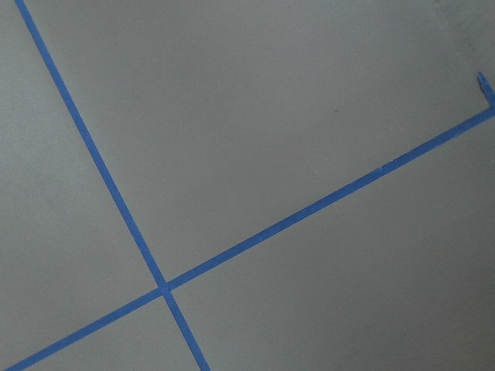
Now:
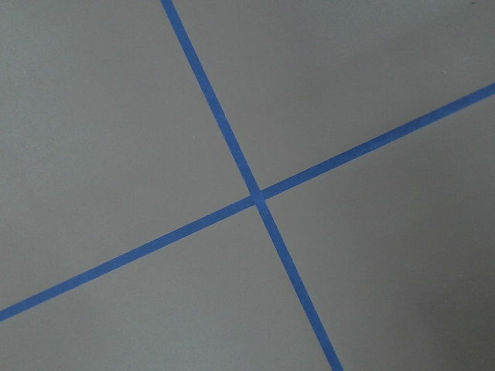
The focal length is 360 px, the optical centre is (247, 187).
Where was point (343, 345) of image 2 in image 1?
out of view
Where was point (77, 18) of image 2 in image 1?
[12, 144]
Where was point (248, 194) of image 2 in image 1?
[156, 286]
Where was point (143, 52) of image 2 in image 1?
[64, 170]
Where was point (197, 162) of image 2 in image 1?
[112, 260]
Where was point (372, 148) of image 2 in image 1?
[259, 241]
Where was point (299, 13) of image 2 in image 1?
[190, 130]
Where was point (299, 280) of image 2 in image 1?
[204, 362]
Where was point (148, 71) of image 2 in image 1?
[69, 185]
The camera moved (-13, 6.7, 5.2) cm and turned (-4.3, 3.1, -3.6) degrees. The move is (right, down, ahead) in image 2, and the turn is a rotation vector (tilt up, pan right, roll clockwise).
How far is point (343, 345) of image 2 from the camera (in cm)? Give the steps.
In image 1: out of view, so can't triangulate
Depth ≈ 35.1 cm
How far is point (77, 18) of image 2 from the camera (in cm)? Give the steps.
In image 1: (12, 144)
Lens distortion: small
Corrected for the turn = (12, 144) rotated by (4.3, -3.1, 3.6) degrees = (-16, 98)
Disparity in x = -16 − 77 = -93 px
Pixels from centre = -16 − 247 = -263 px
Depth = (focal length × move right − pixels from centre × move ahead) ÷ disparity = (360 × (-13) − (-263) × 5.2) ÷ (-93) = (-4680 − (-1367.6)) ÷ (-93) = -3312.4 ÷ (-93) = 35.6 cm
